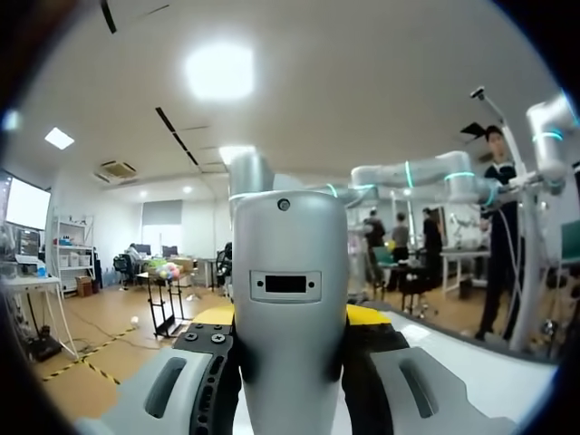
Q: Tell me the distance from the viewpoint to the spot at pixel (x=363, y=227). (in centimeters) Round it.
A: It's roughly 202 cm from the lens.
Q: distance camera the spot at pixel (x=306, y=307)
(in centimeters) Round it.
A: Its depth is about 7 cm.
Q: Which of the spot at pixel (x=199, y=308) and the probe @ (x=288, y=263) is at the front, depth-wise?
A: The probe @ (x=288, y=263), by the look of it.
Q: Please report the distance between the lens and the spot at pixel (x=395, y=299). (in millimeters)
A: Estimated at 2575 mm.
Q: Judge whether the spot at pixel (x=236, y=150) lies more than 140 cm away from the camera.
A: yes
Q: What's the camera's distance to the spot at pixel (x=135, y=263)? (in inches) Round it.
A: It's 136 in away.
